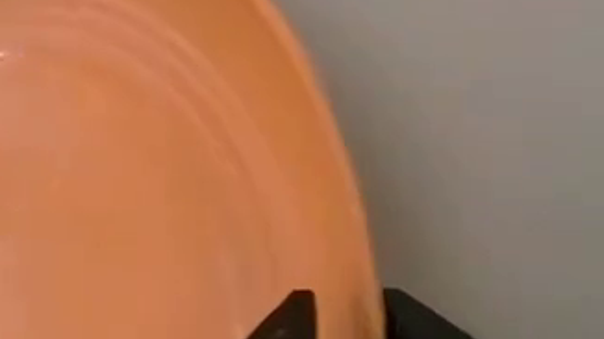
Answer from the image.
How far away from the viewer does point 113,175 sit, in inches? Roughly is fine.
6 in.
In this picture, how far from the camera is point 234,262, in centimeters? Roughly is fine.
13 cm.
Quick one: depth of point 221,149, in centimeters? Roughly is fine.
14 cm.
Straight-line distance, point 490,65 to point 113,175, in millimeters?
96 mm.
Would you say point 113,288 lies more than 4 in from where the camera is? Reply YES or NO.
YES.
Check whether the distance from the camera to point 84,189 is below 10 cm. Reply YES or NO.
NO.
